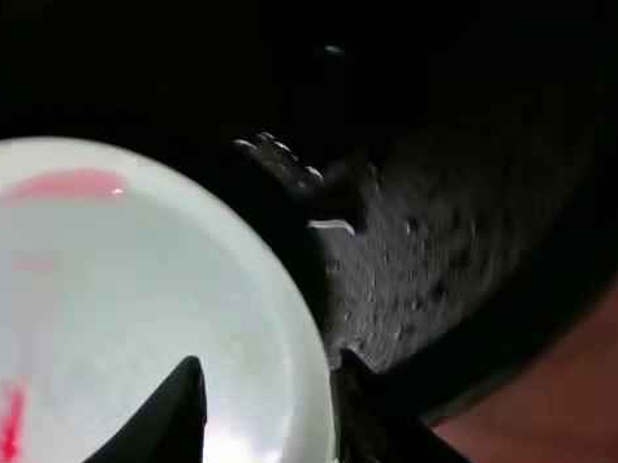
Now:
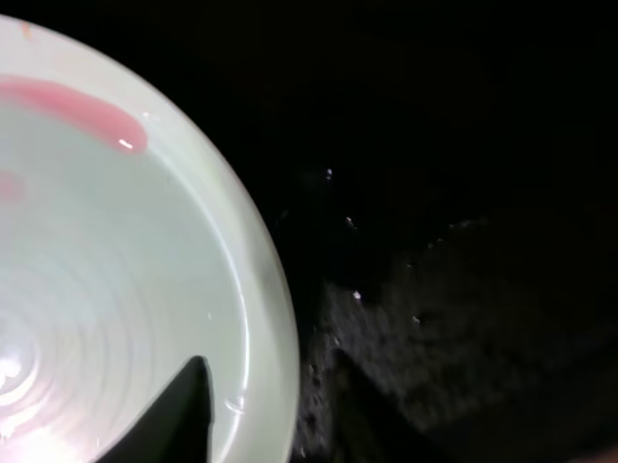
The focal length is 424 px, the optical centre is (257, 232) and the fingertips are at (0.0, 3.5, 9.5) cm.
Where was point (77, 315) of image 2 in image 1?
[138, 335]
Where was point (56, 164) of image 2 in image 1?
[70, 230]
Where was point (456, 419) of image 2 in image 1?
[477, 303]
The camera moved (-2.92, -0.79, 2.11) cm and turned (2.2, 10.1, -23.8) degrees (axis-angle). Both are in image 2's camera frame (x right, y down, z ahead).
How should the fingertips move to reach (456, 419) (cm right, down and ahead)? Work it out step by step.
In image 1: (477, 303)
Lens distortion: small
Without the rotation = (477, 303) rotated by (-2.2, -10.1, 23.8) degrees = (346, 378)
Parallax in x = 346 - 456 = -110 px
Pixels from centre = 346 - 257 = 89 px
Depth = (focal length * move right - pixels from centre * move ahead) / parallax = (424 * (-2.92) - 89 * 2.11) / (-110) = (-1238.08 - 187.79) / (-110) = -1425.87 / (-110) = 13.0 cm
Right of the camera = (x - centre x) * depth / focal length = (456 - 257) * 13.0 / 424 = 6.1 cm
Down from the camera = (y - centre y) * depth / focal length = (419 - 232) * 13.0 / 424 = 5.7 cm
From the fingertips = (right, down, depth) - fingertips = (6.1, 5.7, 13.0) - (0.0, 3.5, 9.5) = (6.1, 2.2, 3.5) cm
Between the fingers? no
